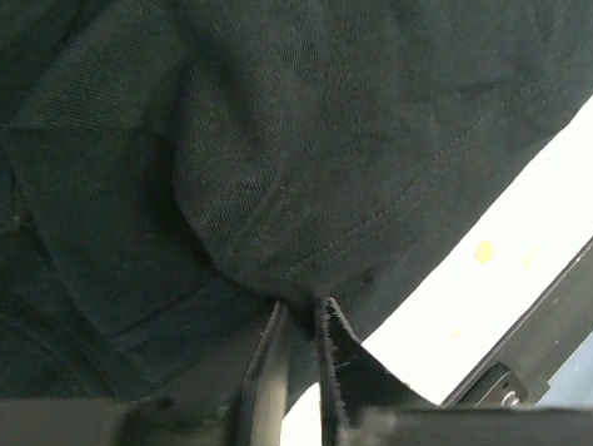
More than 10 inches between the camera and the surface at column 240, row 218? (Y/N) N.
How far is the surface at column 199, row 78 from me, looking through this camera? 4.0 inches.
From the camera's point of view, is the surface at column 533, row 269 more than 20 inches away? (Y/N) N.
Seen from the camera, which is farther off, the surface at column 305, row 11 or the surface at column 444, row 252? The surface at column 444, row 252.
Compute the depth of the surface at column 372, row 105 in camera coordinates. 4.8 inches.
